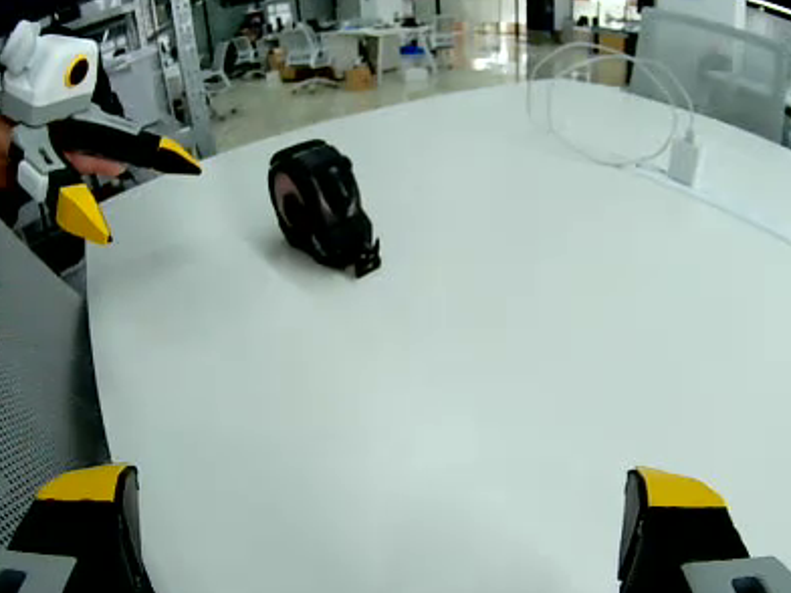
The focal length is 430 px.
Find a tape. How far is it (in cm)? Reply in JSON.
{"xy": [321, 202], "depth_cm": 29.6}
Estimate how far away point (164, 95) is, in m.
1.17
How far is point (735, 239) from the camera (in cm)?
31.1
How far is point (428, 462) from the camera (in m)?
0.18
